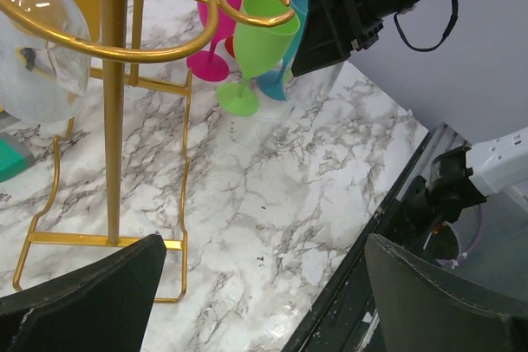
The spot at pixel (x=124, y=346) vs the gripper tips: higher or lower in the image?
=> Lower.
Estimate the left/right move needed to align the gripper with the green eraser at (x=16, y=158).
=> Left: 292mm.
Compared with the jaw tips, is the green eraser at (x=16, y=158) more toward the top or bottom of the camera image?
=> Top.
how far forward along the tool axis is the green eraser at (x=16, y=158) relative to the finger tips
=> Around 199mm.
